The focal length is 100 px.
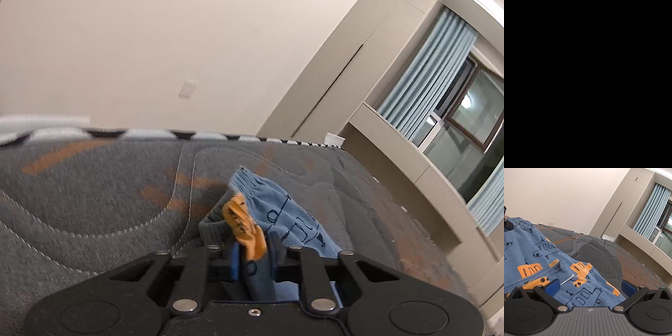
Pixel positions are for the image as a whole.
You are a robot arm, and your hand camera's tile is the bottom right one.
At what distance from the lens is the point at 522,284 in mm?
92

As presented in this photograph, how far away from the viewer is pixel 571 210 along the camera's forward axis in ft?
4.59

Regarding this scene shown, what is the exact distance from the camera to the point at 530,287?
9.6cm

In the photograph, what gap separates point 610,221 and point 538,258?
1823mm

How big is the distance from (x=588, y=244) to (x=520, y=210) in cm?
101.1

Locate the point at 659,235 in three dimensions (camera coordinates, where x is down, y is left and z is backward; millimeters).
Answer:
(-432, -1692, -1801)

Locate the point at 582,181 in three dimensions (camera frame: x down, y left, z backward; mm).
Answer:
(-1053, 92, -1150)

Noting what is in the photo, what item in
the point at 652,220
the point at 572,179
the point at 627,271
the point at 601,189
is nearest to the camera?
the point at 627,271

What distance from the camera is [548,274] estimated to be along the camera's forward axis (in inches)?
5.02

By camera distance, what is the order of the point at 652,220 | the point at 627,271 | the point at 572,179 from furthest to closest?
the point at 652,220, the point at 572,179, the point at 627,271

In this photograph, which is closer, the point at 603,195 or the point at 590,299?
the point at 590,299

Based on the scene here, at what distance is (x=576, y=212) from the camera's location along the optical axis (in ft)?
4.89

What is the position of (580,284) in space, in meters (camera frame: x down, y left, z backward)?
(0.050, 0.012, -0.143)

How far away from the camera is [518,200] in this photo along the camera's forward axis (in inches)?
29.99

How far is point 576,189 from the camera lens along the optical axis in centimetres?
118.5

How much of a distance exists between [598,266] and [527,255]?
0.21 metres

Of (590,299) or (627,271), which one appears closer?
(590,299)

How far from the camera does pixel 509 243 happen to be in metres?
0.15

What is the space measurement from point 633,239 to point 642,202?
928mm

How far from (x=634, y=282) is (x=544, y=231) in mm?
394

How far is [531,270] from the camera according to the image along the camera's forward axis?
0.12 m

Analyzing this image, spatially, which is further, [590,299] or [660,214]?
[660,214]

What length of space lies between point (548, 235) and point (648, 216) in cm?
220.0
